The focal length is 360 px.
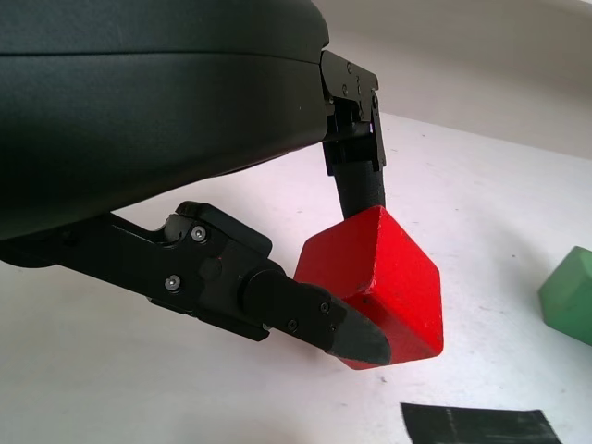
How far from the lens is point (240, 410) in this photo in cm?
16.4

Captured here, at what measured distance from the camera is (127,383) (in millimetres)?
162

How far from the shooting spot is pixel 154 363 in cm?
17.2

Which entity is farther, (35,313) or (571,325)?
(571,325)

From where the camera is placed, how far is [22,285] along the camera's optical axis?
188 mm

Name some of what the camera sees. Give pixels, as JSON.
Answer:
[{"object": "red block", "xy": [374, 288]}]

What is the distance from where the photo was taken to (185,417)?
0.156 metres

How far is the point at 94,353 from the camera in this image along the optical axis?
6.67 inches

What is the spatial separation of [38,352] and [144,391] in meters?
0.052

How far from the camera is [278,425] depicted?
0.162 m

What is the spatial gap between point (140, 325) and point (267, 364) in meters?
0.069

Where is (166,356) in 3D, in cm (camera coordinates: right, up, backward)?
(-6.3, -6.7, -17.6)

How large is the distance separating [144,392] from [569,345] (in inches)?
11.07

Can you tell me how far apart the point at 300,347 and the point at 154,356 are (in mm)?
75

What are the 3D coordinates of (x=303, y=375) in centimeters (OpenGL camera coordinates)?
(0.4, -8.0, -18.5)

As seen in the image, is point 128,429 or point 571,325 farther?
point 571,325

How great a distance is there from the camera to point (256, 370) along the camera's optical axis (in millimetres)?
181

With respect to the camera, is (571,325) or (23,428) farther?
(571,325)
